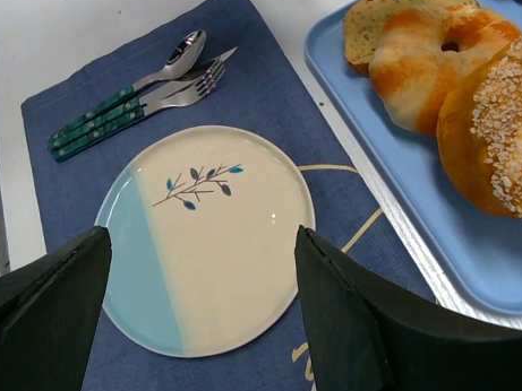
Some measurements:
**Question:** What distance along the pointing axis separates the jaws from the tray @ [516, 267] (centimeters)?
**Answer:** 6.9 centimeters

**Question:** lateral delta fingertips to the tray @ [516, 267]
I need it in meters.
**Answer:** 0.210 meters to the right

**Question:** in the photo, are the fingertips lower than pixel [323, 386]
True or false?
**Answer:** false

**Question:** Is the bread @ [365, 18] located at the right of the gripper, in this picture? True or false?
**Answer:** true

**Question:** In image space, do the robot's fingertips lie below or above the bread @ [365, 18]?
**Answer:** below

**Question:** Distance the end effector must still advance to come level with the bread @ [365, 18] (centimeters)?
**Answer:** 28.8 centimeters

